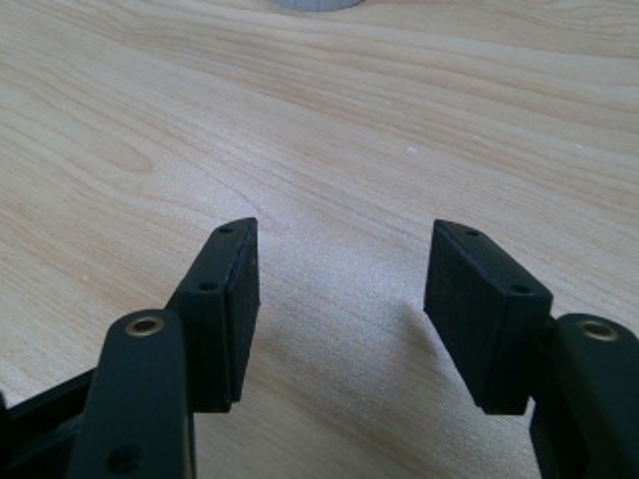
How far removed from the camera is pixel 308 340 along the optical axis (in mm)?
112

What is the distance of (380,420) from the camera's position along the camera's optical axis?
4.03 inches

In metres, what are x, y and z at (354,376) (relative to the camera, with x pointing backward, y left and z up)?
(-0.108, -0.009, -0.034)

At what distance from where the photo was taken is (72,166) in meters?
0.14

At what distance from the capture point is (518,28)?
17.8 centimetres

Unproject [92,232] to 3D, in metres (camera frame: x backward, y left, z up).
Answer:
(-0.130, 0.069, 0.002)

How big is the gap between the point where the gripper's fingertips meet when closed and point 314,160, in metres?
0.04

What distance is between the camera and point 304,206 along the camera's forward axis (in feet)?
0.44

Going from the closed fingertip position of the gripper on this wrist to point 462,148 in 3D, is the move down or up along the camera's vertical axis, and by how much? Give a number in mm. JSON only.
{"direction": "up", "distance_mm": 37}

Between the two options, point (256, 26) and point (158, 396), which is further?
point (256, 26)

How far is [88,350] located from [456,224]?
9.7cm

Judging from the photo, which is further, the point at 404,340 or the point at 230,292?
the point at 404,340

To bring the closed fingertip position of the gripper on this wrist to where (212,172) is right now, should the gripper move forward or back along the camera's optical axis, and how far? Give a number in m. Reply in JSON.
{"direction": "forward", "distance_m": 0.028}

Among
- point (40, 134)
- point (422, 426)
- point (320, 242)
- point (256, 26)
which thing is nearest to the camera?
point (422, 426)

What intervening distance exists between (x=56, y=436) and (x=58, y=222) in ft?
0.29

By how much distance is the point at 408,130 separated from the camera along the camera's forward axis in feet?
0.49

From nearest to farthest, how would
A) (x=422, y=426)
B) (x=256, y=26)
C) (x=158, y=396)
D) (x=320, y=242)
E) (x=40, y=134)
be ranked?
(x=158, y=396)
(x=422, y=426)
(x=320, y=242)
(x=40, y=134)
(x=256, y=26)

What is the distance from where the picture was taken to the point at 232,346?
0.07m

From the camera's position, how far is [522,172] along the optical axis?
140 mm

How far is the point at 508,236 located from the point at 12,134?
170mm

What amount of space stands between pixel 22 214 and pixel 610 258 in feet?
0.58

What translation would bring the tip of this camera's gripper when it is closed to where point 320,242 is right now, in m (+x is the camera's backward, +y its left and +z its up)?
(-0.015, 0.006, 0.006)

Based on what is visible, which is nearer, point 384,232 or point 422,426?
point 422,426

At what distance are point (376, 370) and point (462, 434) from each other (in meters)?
0.02

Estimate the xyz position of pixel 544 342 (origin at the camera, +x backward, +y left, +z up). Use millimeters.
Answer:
(-71, -36, -17)

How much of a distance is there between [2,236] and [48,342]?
0.135 ft

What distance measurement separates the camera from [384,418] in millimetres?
103
